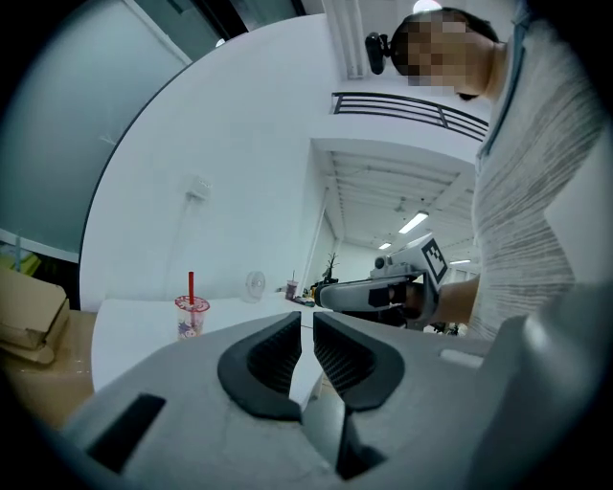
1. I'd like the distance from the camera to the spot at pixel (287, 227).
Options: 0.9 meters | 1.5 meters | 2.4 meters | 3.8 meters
1.5 meters
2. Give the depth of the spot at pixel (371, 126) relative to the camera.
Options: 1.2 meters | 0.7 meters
1.2 meters
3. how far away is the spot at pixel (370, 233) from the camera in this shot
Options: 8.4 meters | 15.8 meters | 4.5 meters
4.5 meters
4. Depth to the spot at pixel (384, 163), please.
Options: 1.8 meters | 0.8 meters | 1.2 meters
1.8 meters
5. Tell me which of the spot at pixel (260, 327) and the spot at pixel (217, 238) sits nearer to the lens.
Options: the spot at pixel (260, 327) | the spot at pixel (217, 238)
the spot at pixel (260, 327)
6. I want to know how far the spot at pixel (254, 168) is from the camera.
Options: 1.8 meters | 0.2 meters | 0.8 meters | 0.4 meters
0.8 meters
